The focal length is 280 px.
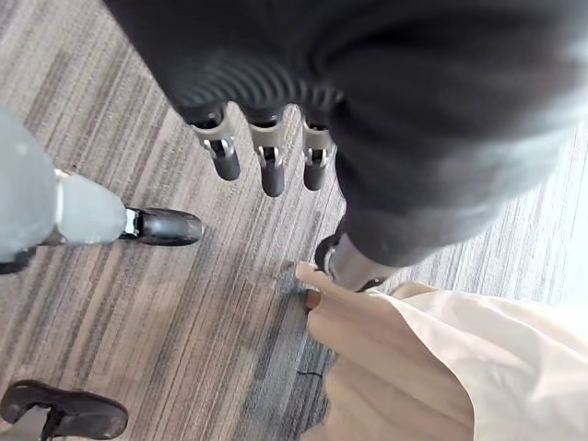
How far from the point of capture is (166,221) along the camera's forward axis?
18.92 inches

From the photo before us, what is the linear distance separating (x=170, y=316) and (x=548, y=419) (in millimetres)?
531

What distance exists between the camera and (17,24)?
0.445 meters

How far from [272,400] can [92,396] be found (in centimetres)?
33.0

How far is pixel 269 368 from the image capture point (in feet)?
1.930

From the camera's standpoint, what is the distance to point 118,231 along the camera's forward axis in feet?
1.064

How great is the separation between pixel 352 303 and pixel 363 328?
0.053m

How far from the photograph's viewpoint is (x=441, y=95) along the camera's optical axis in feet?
0.157

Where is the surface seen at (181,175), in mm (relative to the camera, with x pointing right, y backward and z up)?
(-211, -531, 84)

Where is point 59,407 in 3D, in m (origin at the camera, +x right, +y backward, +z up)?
(-0.374, -0.438, -0.299)

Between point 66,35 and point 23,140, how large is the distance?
0.455 metres

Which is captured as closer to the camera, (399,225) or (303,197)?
(399,225)

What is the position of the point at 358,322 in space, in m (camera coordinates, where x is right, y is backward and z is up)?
(0.094, -0.402, -0.151)

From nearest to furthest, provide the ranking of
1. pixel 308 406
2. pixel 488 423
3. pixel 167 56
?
pixel 167 56 < pixel 488 423 < pixel 308 406

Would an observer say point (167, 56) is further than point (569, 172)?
No

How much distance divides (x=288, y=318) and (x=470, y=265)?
639mm

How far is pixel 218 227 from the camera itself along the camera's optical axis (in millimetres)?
556

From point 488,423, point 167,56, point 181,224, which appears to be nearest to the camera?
point 167,56

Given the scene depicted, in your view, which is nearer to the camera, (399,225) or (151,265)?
(399,225)

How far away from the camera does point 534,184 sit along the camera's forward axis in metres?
0.062

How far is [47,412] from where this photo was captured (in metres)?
0.418

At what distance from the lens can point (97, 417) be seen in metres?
0.458
